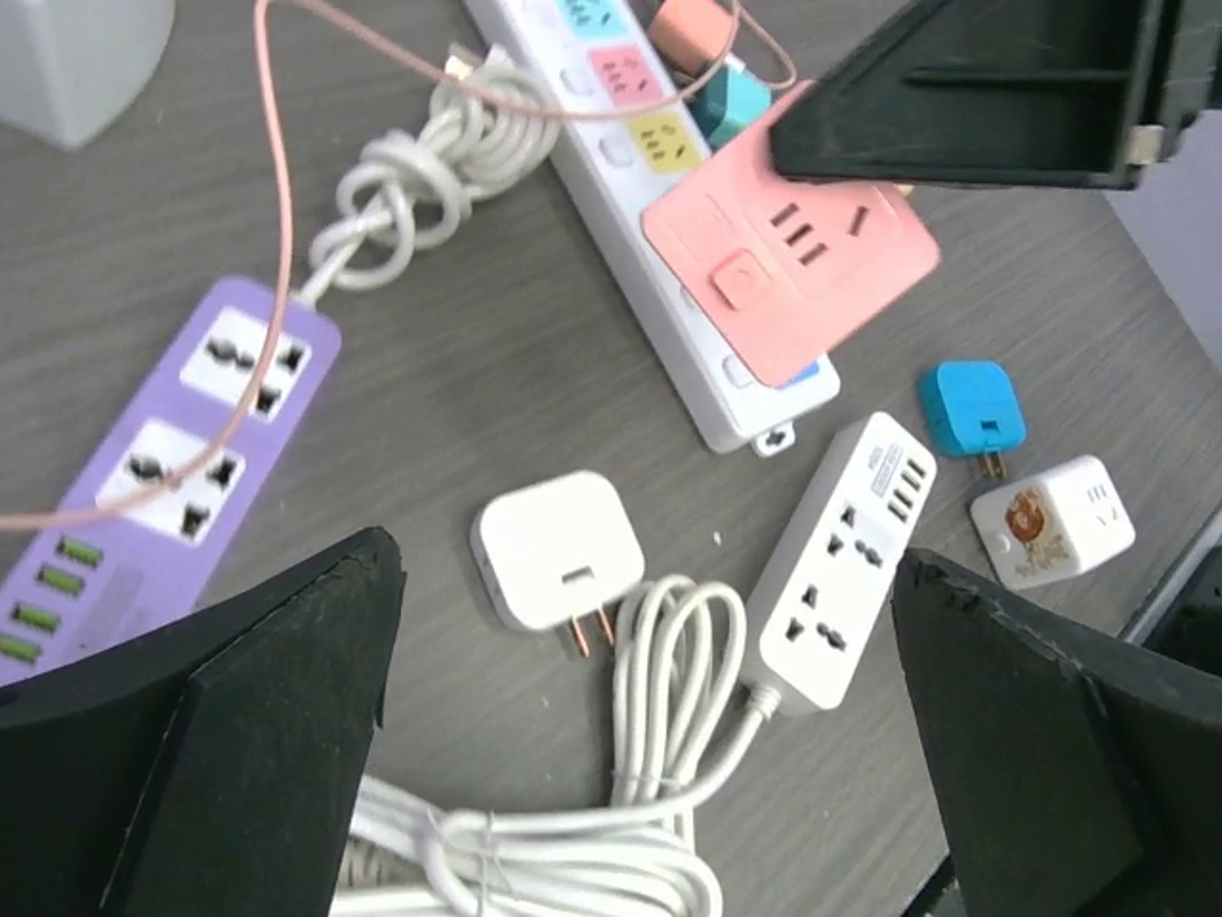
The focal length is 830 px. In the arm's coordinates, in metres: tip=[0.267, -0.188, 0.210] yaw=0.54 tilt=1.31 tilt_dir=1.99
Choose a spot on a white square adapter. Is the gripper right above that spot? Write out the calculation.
White square adapter: at (554, 535)
Spot straight below the gripper: (423, 697)
Gap right in the image ~ 0.043 m
Gap up in the image ~ 0.065 m
Image right, in the arm's axes = (cos(yaw), sin(yaw)) = (cos(0.54), sin(0.54)) = (0.858, 0.514)
Image up, in the arm's axes = (-sin(yaw), cos(yaw)) = (-0.514, 0.858)
Move = gap right * image right + gap up * image up = 0.043 * (0.858, 0.514) + 0.065 * (-0.514, 0.858) = (0.003, 0.078) m
Target = tip + move = (0.267, -0.188) + (0.003, 0.078) = (0.270, -0.110) m
Length of the move = sqrt(0.003**2 + 0.078**2) = 0.078 m
Lined up (within 0.02 m)? 0.078 >= 0.02, so no
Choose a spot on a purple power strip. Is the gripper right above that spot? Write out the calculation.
Purple power strip: at (109, 577)
Spot straight below the gripper: (423, 697)
Gap right in the image ~ -0.106 m
Gap up in the image ~ 0.025 m
Image right, in the arm's axes = (cos(yaw), sin(yaw)) = (cos(0.54), sin(0.54)) = (0.858, 0.514)
Image up, in the arm's axes = (-sin(yaw), cos(yaw)) = (-0.514, 0.858)
Move = gap right * image right + gap up * image up = -0.106 * (0.858, 0.514) + 0.025 * (-0.514, 0.858) = (-0.104, -0.033) m
Target = tip + move = (0.267, -0.188) + (-0.104, -0.033) = (0.163, -0.221) m
Length of the move = sqrt((-0.104)**2 + (-0.033)**2) = 0.109 m
Lined up (within 0.02 m)? 0.109 >= 0.02, so no
